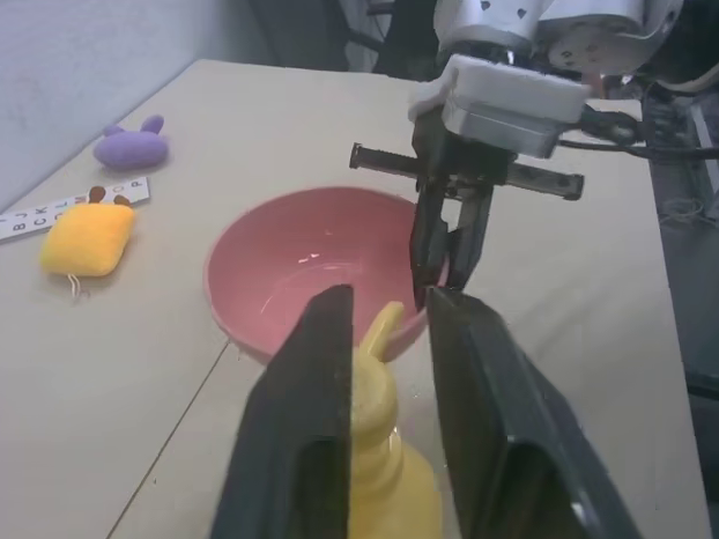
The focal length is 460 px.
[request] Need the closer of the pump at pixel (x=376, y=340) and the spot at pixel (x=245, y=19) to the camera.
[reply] the pump at pixel (x=376, y=340)
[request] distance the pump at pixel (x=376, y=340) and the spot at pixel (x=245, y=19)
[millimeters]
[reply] 1076 mm
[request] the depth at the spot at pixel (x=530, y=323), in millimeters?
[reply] 413 mm
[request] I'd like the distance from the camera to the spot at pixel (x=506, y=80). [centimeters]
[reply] 16.2 cm
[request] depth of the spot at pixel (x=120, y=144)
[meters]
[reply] 0.610 m
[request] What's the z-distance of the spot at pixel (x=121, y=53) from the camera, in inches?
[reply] 28.6 in
